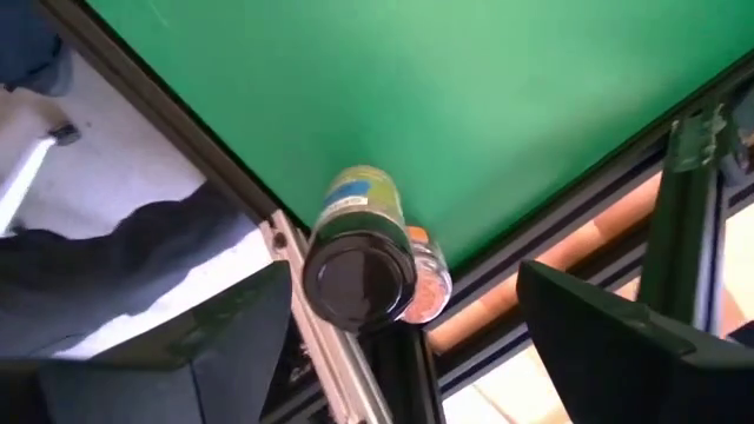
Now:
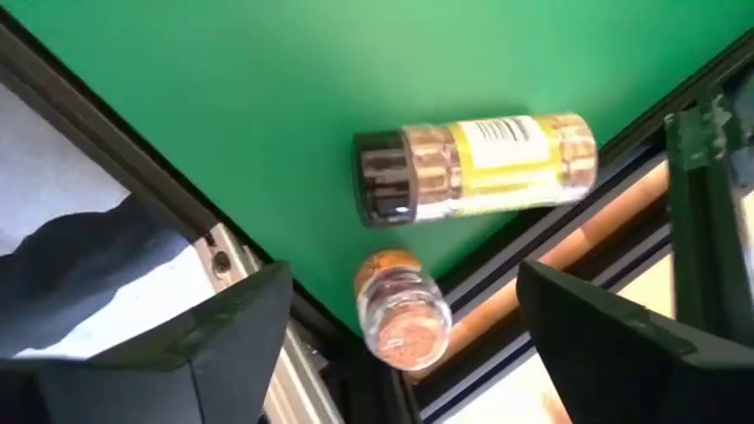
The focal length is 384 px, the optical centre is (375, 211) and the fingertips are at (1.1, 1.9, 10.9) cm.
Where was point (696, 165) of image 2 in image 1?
[686, 169]
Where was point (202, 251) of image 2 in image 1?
[265, 231]
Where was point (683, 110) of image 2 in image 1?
[689, 117]
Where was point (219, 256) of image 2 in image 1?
[278, 236]
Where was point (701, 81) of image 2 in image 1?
[713, 90]
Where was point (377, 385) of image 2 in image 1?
[400, 348]
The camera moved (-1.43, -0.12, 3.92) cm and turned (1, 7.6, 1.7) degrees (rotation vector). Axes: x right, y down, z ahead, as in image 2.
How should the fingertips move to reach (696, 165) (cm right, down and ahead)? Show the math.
Match in image 1: (686, 169)
Lens distortion: small
Corrected for the turn = (686, 169) rotated by (-1, -7.6, -1.7) degrees = (608, 172)
Disparity in x = 608 - 696 = -88 px
Pixels from centre = 608 - 375 = 233 px
Depth = (focal length × move right - pixels from centre × move ahead) / disparity = (384 × (-1.43) - 233 × 3.92) / (-88) = (-549.12 - 913.36) / (-88) = -1462.48 / (-88) = 16.6 cm
Right of the camera ≈ 14.1 cm
Down from the camera ≈ -2.0 cm
From the fingertips = (right, down, depth) - fingertips = (14.1, -2.0, 16.6) - (1.1, 1.9, 10.9) = (13.0, -3.9, 5.7) cm
Would closing now pinch that exact spot? no
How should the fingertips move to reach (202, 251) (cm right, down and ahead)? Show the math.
Match in image 1: (265, 231)
Lens distortion: small
Corrected for the turn = (265, 231) rotated by (-1, -7.6, -1.7) degrees = (208, 243)
Disparity in y = 243 - 251 = -8 px, too small to triangulate
Depth by eye ≈ 19.9 cm
Right of the camera = (x - centre x) × depth / focal length = (202 - 375) × 19.9 / 384 = -9.0 cm
Down from the camera = (y - centre y) × depth / focal length = (251 - 211) × 19.9 / 384 = 2.1 cm
From the fingertips = (right, down, depth) - fingertips = (-9.0, 2.1, 19.9) - (1.1, 1.9, 10.9) = (-10.1, 0.2, 9.0) cm
Would closing now pinch that exact spot? no
